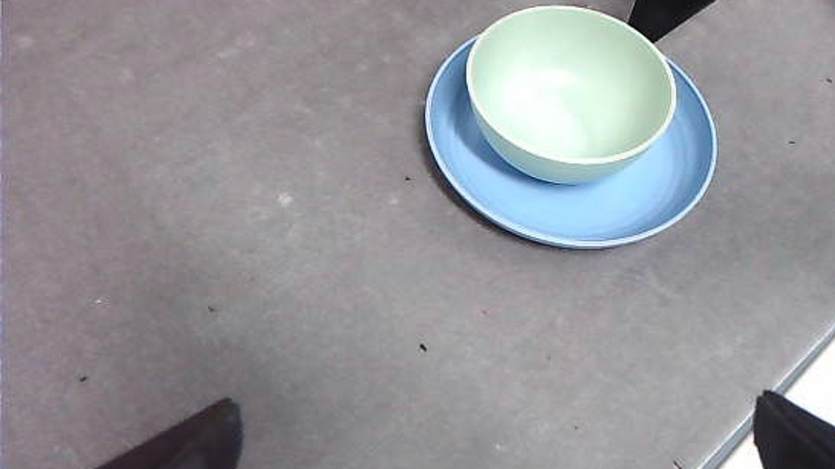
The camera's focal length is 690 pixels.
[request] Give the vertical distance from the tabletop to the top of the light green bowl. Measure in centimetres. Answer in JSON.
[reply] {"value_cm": 5.2}
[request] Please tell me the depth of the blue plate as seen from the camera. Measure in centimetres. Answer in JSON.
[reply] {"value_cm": 46.4}
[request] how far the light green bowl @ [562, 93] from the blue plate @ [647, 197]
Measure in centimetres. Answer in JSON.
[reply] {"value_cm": 10.6}
